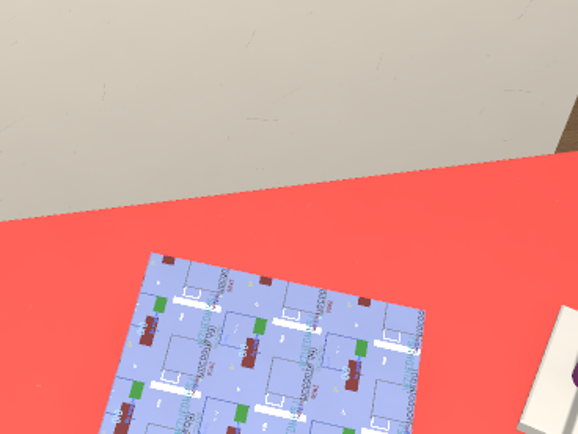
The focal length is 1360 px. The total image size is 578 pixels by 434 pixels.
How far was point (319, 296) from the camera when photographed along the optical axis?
1059 millimetres

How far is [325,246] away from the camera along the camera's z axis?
1.162 meters

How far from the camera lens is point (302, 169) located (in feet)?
4.670

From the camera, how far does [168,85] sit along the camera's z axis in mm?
1272

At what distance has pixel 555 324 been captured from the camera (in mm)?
1124

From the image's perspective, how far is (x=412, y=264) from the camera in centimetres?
116.1

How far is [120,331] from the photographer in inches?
42.58

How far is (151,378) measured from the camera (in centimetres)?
99.3
